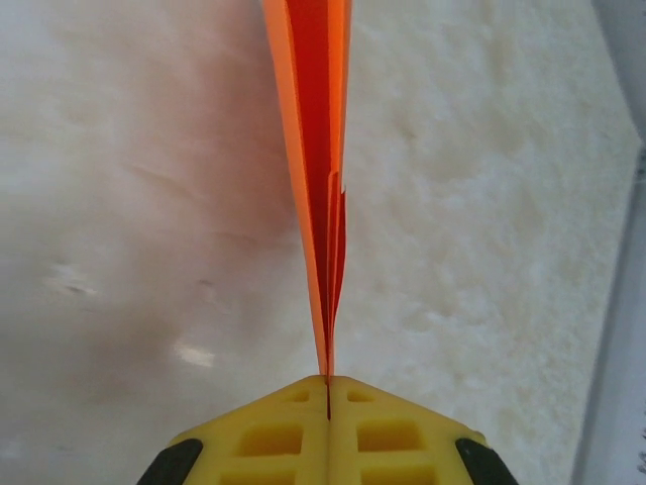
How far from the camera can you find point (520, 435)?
335mm

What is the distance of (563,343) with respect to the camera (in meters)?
0.393

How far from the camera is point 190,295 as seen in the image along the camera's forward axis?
0.158 m

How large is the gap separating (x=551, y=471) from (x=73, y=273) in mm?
441

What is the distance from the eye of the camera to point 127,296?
0.144 meters

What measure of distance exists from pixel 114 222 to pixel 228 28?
0.095 m

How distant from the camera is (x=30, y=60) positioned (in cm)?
12.6

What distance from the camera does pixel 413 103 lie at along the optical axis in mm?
244

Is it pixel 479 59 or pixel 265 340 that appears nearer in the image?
pixel 265 340

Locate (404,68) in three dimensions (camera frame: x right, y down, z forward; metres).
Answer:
(0.049, -0.108, 0.238)

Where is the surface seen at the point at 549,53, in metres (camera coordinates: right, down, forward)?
(0.213, -0.182, 0.369)

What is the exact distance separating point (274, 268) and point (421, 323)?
0.115 meters

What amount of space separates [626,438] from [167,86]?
56.3 centimetres

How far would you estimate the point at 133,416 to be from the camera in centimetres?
14.5

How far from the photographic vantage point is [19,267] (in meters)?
0.124

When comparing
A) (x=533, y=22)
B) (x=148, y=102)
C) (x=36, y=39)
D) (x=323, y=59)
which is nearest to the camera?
(x=323, y=59)

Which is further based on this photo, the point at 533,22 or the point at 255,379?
the point at 533,22
